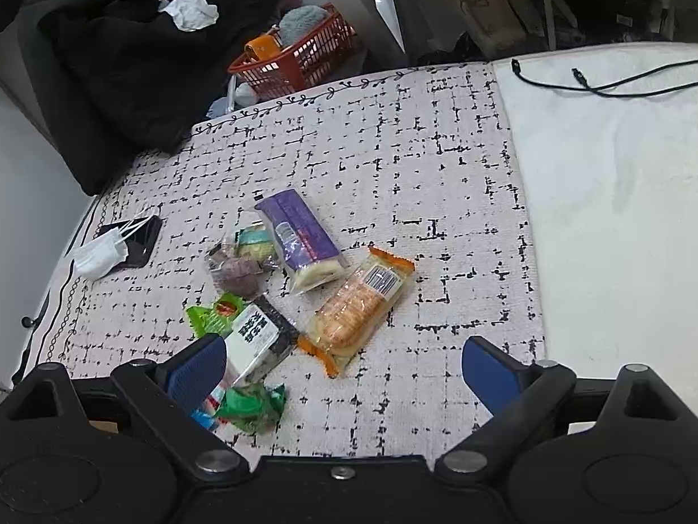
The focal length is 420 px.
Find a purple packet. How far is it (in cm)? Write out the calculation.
Location: (303, 244)
Edges: (276, 249), (323, 228)
Apparent span = √((323 - 276)² + (249 - 228)²) = 51 px
True span ≈ 4.6 cm
Depth = focal length × true span / apparent span = 420 × 4.6 / 51 = 37.9 cm
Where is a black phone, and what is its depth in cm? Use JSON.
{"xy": [140, 244], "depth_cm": 52.7}
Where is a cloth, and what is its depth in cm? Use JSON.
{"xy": [122, 83], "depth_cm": 57.3}
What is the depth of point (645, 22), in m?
0.61
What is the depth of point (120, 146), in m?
0.62
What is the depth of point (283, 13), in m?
0.77
